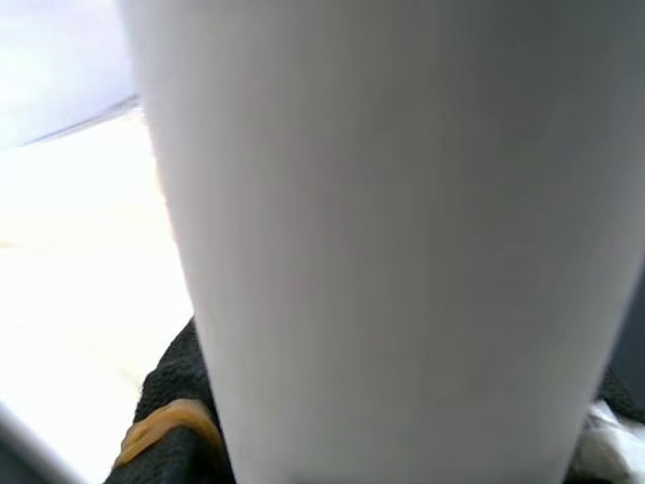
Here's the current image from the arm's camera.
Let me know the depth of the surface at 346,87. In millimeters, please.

41

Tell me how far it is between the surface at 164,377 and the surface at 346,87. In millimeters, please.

49

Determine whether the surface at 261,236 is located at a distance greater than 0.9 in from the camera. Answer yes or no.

yes

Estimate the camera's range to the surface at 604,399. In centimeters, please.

6.4

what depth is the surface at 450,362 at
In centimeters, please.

5.2

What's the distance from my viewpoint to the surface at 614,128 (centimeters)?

4.3

